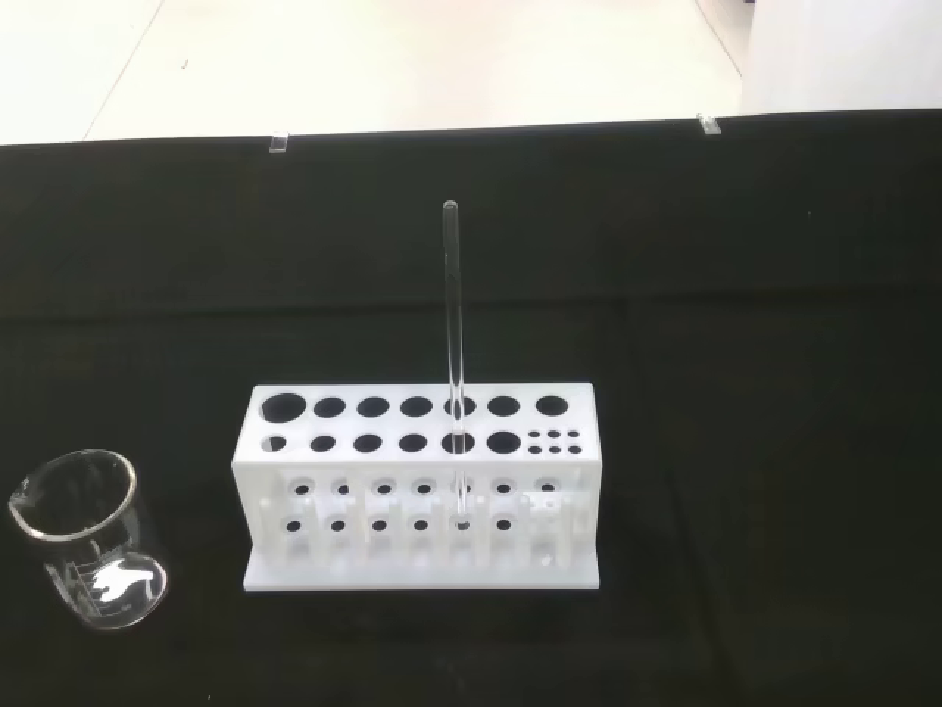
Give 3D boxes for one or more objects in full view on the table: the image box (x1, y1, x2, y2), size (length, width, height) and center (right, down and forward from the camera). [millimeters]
clear glass beaker: [7, 451, 168, 630], [66, 62, 94], [-229, 119, 561] mm
white test tube rack: [233, 383, 602, 591], [225, 95, 92], [-32, 88, 592] mm

